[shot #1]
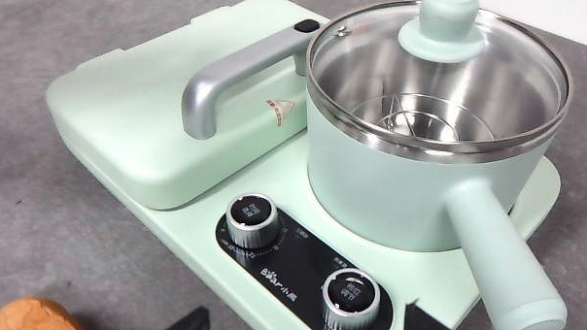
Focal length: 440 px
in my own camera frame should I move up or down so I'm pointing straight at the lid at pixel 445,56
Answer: Up.
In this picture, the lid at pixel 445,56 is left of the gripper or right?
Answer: Right.
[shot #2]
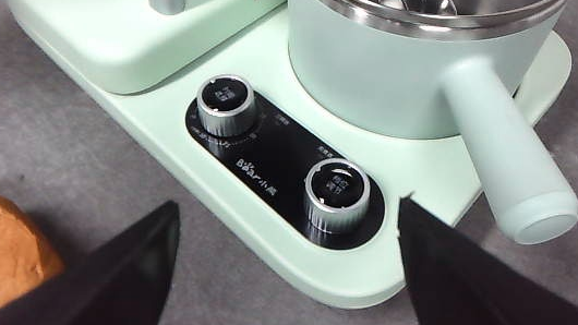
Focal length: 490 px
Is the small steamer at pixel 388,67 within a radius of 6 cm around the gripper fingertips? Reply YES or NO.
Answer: NO.
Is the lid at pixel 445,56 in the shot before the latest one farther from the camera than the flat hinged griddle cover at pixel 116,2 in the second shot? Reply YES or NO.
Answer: NO.
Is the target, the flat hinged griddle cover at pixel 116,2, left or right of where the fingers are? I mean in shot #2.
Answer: Left.
